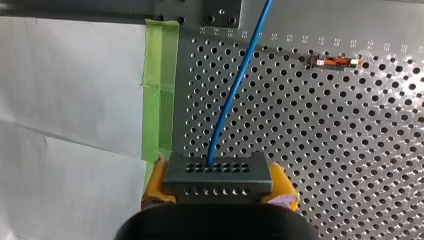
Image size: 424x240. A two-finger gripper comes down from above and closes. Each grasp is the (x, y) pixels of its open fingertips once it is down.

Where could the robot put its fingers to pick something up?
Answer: [[329, 81], [333, 45]]

